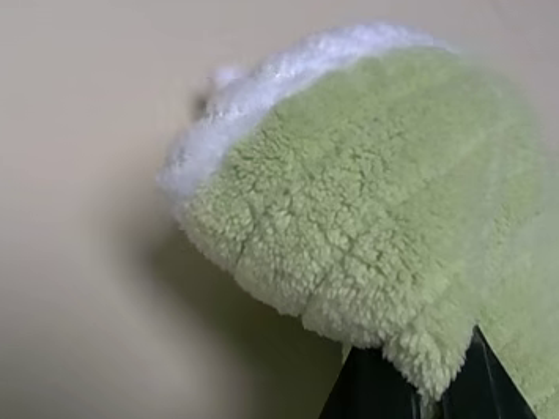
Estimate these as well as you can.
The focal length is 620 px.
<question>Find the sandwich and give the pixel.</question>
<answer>I can't spot any sandwich.</answer>
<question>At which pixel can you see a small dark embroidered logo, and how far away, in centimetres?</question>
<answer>I can't answer that: there isn't a small dark embroidered logo in the photo.</answer>
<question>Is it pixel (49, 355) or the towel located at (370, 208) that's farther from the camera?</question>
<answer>pixel (49, 355)</answer>
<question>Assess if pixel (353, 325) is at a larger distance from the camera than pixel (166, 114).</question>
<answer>no</answer>
